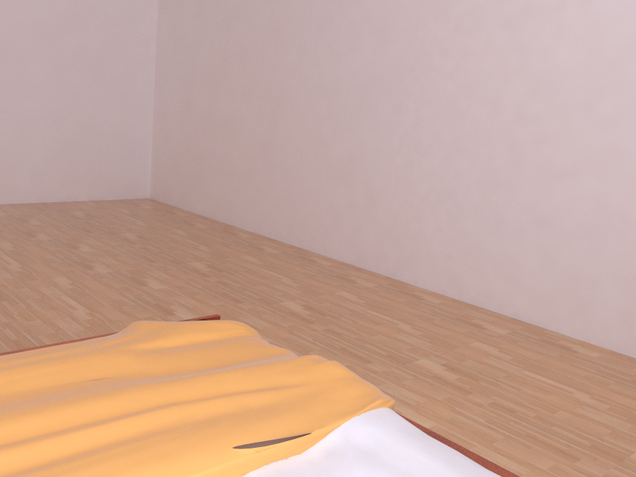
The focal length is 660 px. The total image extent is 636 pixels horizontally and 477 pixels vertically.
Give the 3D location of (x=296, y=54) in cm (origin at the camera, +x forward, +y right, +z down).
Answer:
(423, -14, -118)

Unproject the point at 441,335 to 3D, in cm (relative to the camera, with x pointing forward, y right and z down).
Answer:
(289, 53, 42)

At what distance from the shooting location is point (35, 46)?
15.9 ft

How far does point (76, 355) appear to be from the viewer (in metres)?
1.51

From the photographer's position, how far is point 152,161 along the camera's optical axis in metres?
5.69

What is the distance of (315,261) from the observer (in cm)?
401

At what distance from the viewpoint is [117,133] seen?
17.9ft

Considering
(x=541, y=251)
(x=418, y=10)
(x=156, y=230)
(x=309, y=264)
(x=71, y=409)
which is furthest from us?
(x=156, y=230)

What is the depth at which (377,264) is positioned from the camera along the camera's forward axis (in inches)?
152

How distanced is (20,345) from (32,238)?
5.77 ft

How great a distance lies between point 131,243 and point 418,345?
2.07 m

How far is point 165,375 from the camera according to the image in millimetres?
1477

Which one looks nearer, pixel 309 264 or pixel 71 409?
pixel 71 409

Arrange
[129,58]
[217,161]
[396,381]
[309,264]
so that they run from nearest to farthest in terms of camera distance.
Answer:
[396,381], [309,264], [217,161], [129,58]

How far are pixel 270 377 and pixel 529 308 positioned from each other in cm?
203

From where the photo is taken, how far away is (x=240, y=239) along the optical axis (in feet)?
14.6

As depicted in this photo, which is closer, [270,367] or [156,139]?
[270,367]

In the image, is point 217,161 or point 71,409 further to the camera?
point 217,161

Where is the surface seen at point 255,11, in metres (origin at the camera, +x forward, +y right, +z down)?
(4.50, -0.43, -1.56)

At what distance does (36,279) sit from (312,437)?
91.1 inches

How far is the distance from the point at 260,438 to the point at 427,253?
249 centimetres

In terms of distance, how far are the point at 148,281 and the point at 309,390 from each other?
202 cm

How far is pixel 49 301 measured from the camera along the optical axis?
2868 millimetres
